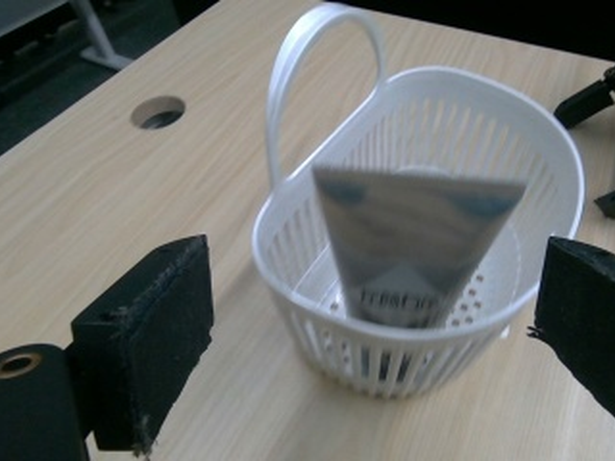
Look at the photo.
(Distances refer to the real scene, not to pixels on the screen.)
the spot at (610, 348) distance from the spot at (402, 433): 16.2 cm.
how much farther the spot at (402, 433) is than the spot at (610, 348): 13.9 cm.
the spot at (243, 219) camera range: 30.5 cm.
